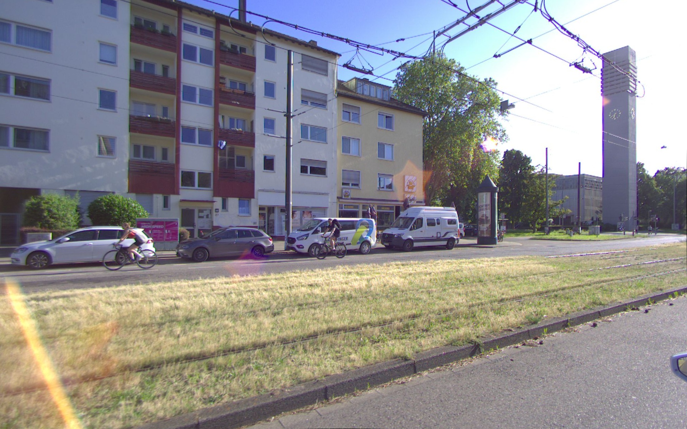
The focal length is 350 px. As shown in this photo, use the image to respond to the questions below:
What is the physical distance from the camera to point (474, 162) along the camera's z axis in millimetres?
42461

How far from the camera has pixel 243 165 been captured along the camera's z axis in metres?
27.5

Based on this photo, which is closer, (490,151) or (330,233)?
(330,233)

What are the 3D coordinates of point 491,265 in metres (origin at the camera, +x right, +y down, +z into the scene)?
(4.16, 1.34, 10.05)

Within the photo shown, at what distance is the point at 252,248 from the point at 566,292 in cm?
1353

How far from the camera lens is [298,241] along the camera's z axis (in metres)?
18.3

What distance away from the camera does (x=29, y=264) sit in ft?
41.5

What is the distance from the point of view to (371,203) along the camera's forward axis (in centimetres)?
2979

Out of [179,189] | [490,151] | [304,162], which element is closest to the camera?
[179,189]

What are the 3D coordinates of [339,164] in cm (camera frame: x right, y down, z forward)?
(-56, -448, 3115)

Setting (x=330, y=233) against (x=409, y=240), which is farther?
(x=409, y=240)

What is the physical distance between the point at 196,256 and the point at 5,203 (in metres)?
18.7

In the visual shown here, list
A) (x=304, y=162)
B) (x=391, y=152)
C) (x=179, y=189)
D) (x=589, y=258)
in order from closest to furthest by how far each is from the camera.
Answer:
(x=589, y=258), (x=179, y=189), (x=304, y=162), (x=391, y=152)

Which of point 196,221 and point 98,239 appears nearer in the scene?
point 98,239

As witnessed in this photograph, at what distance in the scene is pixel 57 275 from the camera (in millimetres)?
10033

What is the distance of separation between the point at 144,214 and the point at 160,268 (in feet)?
36.6

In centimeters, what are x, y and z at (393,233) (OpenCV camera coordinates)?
(300, 98, 2208)

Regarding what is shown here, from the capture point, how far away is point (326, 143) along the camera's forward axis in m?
29.8

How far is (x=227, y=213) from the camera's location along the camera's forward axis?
2537cm

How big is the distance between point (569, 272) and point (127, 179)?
77.8 ft

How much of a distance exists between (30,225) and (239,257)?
371 inches

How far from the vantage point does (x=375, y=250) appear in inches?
821

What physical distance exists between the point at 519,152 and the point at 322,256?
6577 cm
